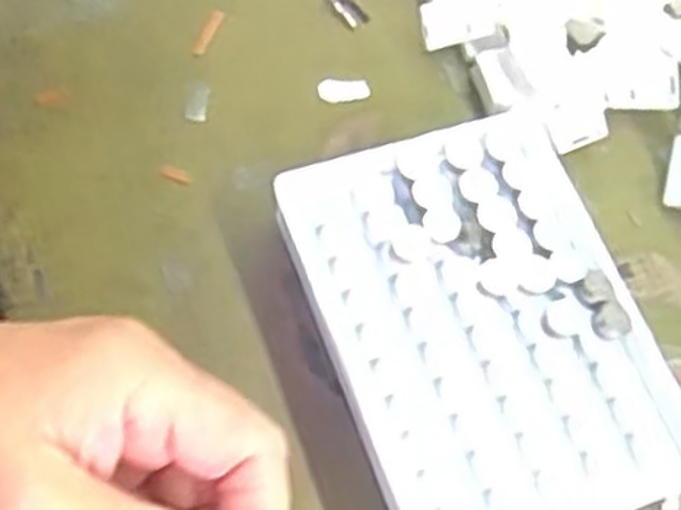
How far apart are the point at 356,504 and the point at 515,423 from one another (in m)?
0.05

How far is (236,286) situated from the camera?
32.4cm

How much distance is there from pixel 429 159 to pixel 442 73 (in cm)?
6.7

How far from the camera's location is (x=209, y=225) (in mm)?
332

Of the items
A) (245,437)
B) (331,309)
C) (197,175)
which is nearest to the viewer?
(245,437)

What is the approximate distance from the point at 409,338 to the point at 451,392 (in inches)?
0.81

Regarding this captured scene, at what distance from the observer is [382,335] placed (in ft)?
0.99

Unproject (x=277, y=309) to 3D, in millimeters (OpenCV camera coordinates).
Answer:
(-21, 18, 321)

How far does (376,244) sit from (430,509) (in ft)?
0.27

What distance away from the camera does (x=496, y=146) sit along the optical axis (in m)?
0.33

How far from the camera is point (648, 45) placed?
0.37m

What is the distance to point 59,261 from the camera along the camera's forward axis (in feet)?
1.05

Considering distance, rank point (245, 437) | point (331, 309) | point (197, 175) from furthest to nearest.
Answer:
1. point (197, 175)
2. point (331, 309)
3. point (245, 437)

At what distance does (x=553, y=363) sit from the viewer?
0.30 meters

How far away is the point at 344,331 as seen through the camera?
0.983ft

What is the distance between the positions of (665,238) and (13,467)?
0.798ft

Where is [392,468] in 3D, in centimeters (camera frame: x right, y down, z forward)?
(1.5, 6.1, 28.6)

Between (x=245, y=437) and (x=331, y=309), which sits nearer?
(x=245, y=437)

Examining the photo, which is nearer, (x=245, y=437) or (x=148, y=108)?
(x=245, y=437)

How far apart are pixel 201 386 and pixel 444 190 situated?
118mm

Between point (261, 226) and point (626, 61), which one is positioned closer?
point (261, 226)

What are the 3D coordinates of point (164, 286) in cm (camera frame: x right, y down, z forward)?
(-5.8, 1.0, 32.2)

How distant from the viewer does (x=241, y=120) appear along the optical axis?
353mm
